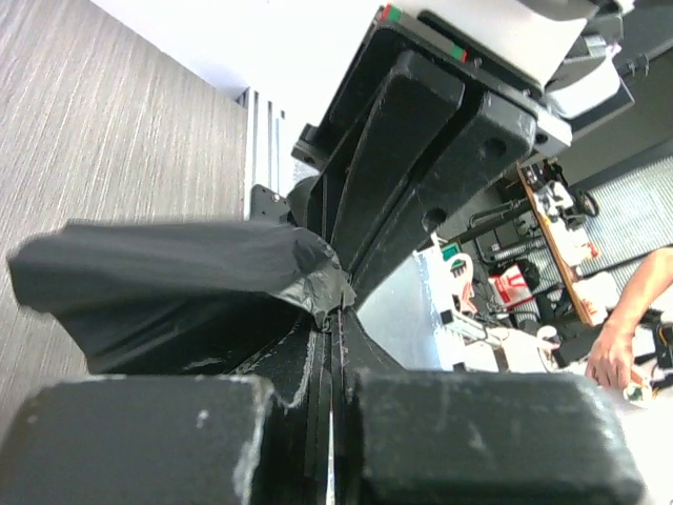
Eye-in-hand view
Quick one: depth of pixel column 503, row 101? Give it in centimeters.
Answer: The depth is 12.9 cm.
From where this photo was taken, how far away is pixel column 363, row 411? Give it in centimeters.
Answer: About 3.5 cm.
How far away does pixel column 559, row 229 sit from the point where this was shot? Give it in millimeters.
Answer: 2799 mm, roughly.
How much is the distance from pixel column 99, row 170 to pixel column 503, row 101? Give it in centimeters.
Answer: Close to 41.2 cm.
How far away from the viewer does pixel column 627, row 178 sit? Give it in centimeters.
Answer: That's 362.5 cm.
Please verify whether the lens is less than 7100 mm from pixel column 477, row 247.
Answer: Yes
